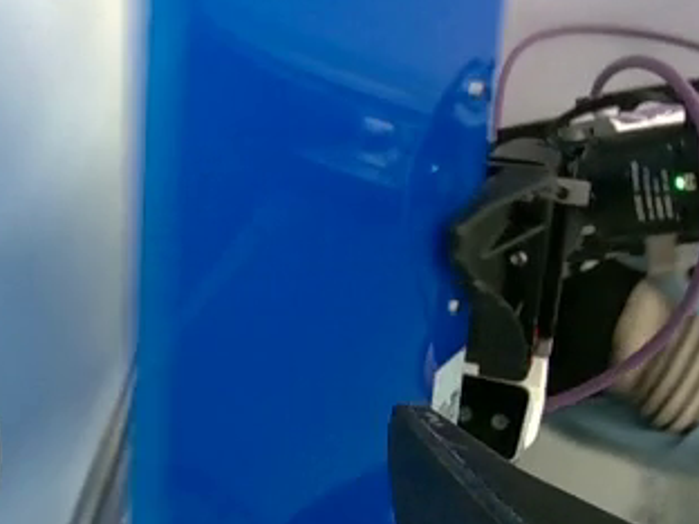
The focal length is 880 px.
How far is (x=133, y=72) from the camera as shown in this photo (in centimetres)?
51.0

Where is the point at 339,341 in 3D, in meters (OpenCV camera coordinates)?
(-0.004, 0.025, 0.273)

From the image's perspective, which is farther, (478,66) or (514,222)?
(514,222)

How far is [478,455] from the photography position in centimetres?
11.6

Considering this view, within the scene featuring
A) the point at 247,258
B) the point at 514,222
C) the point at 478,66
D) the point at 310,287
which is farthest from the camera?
the point at 514,222

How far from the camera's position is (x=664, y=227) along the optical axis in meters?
0.451

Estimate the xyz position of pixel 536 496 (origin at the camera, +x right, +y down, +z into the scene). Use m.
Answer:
(0.021, 0.027, 0.102)

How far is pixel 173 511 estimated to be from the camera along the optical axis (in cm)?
20.0

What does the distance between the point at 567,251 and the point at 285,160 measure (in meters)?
0.235

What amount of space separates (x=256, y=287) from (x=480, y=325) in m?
0.193

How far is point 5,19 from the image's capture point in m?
0.408

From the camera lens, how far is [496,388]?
417 millimetres

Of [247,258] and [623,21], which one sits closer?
[247,258]

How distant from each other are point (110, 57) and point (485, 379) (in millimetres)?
271

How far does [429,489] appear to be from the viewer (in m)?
0.123

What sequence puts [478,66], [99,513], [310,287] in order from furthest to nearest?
[99,513]
[478,66]
[310,287]

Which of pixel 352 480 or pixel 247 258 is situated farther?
pixel 352 480

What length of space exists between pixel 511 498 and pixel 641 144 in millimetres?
378

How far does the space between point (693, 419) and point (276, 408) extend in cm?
151.4

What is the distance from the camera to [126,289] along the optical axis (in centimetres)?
48.1

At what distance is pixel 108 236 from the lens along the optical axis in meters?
0.470

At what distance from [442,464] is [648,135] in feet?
1.208

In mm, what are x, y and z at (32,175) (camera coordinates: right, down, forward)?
(-154, -42, 412)
